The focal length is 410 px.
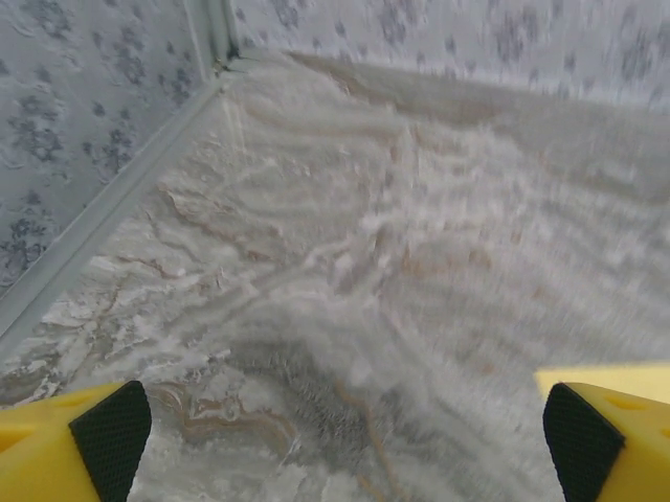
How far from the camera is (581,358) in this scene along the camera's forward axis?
0.221 meters

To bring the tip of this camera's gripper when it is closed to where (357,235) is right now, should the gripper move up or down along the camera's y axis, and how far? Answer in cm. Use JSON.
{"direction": "up", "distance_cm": 4.5}

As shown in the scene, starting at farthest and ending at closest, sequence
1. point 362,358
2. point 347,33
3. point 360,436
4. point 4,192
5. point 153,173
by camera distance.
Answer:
point 347,33 > point 153,173 > point 4,192 > point 362,358 > point 360,436

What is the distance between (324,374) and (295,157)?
17.7 cm

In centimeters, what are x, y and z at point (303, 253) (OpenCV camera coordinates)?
(-2.4, 0.1, 26.2)

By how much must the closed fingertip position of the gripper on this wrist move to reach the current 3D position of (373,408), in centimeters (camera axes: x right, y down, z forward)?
(1.5, 4.3, 11.0)

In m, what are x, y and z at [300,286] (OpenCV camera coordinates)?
(-0.023, 0.021, 0.247)

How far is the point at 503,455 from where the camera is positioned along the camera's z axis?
0.190m

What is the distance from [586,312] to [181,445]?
0.757 ft

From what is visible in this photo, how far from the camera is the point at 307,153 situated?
0.325 m

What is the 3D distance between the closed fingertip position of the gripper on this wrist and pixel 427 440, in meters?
0.121

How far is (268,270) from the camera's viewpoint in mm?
253

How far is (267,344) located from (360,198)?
0.125m

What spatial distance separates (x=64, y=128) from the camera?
298 millimetres

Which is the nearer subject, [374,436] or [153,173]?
[374,436]

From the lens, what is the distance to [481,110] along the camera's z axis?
14.41 inches

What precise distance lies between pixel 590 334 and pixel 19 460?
255mm

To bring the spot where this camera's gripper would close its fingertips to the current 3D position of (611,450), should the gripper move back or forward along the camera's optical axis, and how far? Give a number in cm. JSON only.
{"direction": "back", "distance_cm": 2.2}

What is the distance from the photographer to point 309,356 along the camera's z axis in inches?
8.65

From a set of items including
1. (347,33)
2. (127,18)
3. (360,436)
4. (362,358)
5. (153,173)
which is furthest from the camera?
(347,33)

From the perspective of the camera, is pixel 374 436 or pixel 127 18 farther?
pixel 127 18

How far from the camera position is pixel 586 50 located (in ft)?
1.238

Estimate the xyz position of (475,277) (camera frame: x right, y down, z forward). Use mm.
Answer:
(83, 16, 252)

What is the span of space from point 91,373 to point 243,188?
0.152m

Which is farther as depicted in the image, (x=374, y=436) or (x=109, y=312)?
(x=109, y=312)

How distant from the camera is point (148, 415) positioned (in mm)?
94

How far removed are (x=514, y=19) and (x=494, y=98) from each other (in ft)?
0.245
